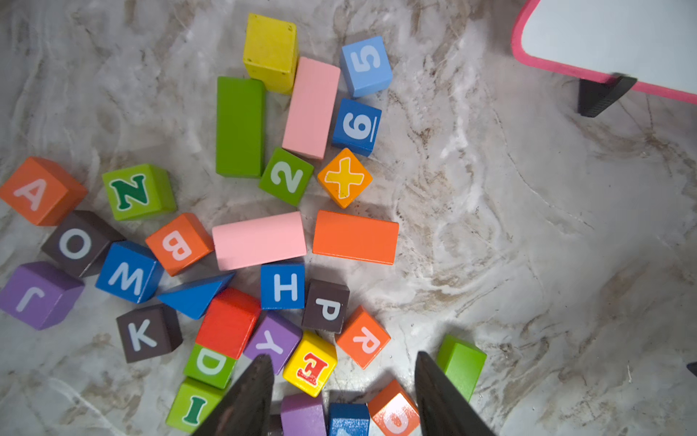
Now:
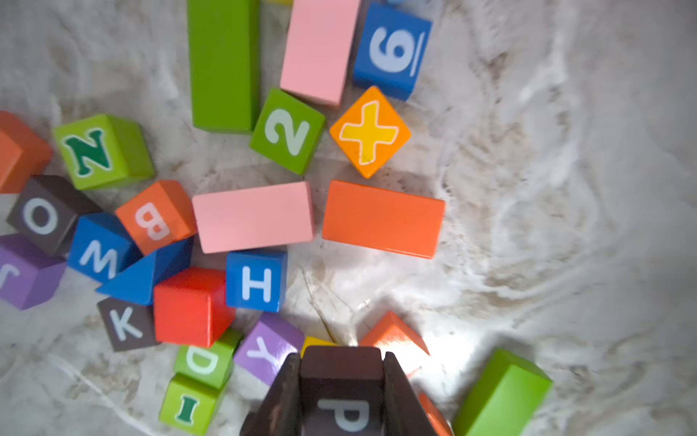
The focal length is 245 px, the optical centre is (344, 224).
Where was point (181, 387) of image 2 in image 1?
[191, 388]
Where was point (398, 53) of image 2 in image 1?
[361, 128]
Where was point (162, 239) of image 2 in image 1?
[184, 260]
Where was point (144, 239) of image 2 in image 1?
[169, 260]
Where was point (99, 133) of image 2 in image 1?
[142, 177]
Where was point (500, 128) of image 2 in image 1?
[430, 174]
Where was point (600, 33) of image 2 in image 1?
[483, 118]
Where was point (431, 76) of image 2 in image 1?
[384, 141]
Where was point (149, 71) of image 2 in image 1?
[179, 132]
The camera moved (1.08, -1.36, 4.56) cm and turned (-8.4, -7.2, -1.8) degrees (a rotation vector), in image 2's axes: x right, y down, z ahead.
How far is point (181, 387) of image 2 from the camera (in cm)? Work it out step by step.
In image 1: (191, 388)
Lens distortion: small, but non-square pixels can throw off triangulation
Estimated depth ≈ 13.9 cm
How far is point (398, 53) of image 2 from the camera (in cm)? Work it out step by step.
In image 1: (361, 128)
Lens distortion: small, but non-square pixels can throw off triangulation
Estimated depth ≈ 10.9 cm
